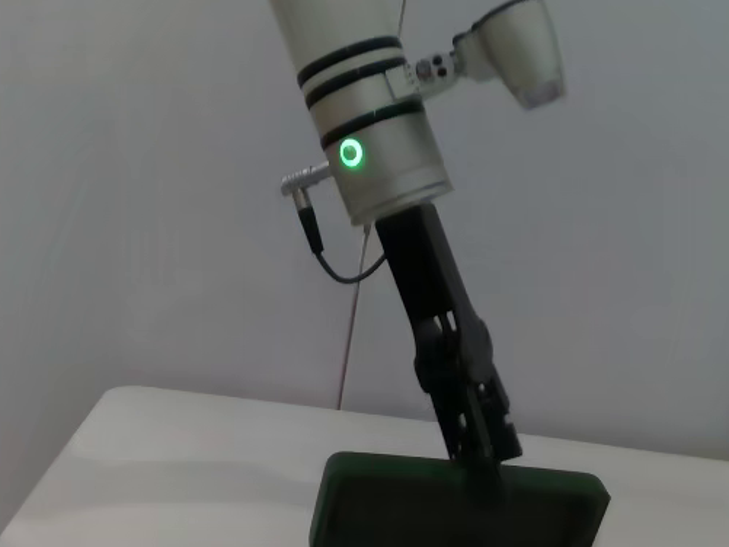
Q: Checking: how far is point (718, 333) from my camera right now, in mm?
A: 792 millimeters
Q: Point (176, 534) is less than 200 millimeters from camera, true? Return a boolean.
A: false
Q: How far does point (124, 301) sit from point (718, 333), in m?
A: 0.521 meters
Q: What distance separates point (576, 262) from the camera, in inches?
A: 30.1 inches
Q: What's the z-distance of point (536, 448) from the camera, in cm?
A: 75.9 centimeters
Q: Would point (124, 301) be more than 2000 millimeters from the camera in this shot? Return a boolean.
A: false
